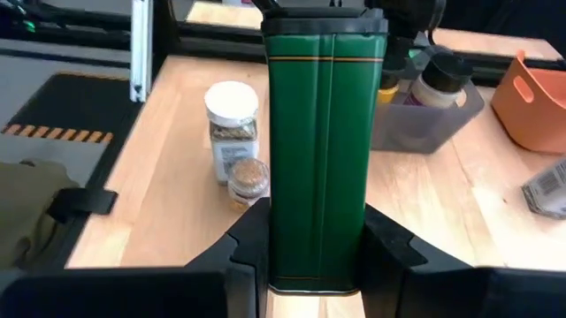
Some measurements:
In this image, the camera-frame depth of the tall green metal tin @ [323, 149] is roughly 7.4 centimeters.
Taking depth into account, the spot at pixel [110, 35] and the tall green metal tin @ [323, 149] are 50.5 centimeters apart.
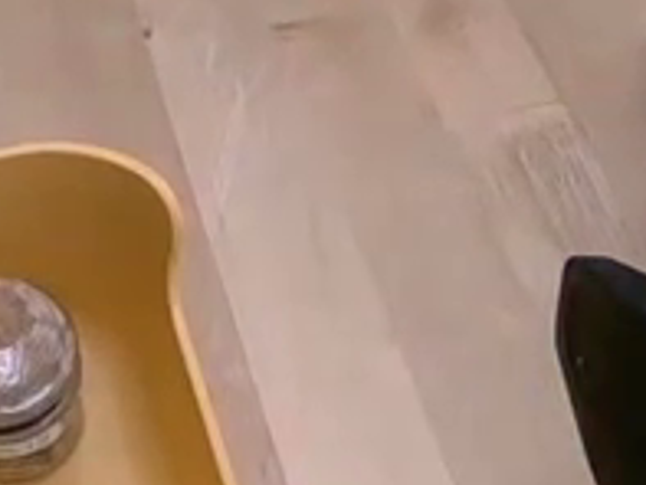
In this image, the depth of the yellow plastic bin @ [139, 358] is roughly 30.6 centimeters.
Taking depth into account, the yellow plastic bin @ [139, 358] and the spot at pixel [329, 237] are 8.2 centimeters apart.
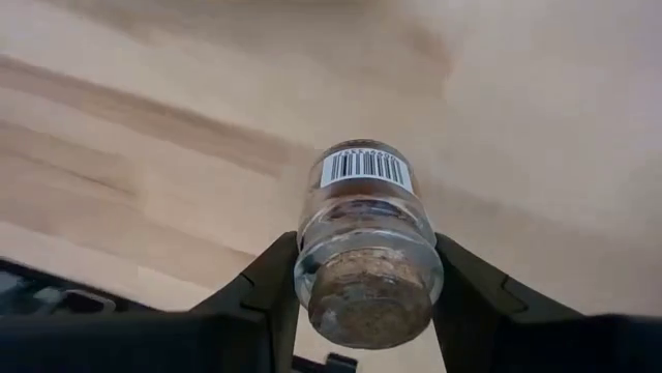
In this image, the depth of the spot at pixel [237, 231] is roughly 23.9 centimeters.
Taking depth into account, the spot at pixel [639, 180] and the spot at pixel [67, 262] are 41.0 centimeters apart.
